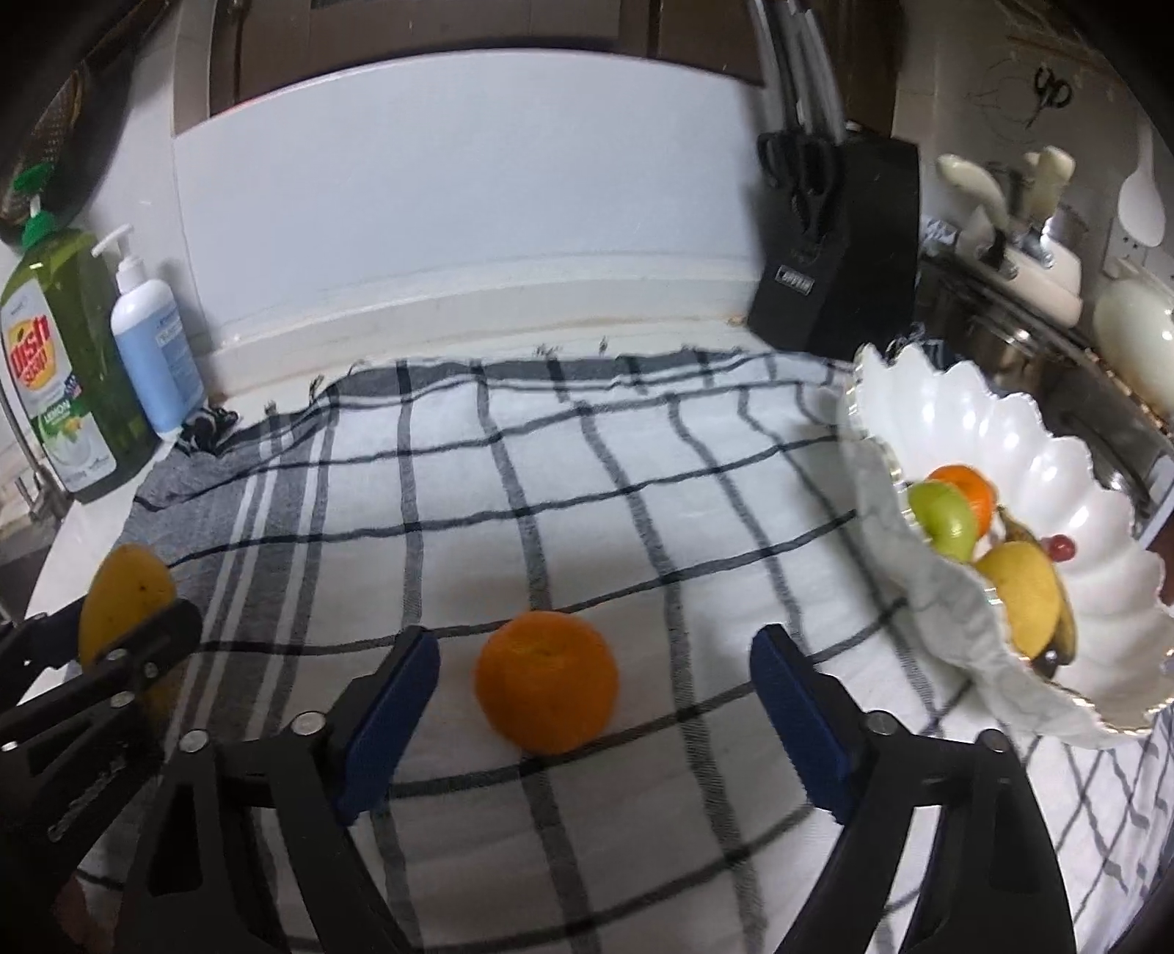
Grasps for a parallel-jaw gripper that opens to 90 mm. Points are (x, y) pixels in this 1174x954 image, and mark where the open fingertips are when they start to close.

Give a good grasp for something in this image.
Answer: [[450, 705], [646, 684]]

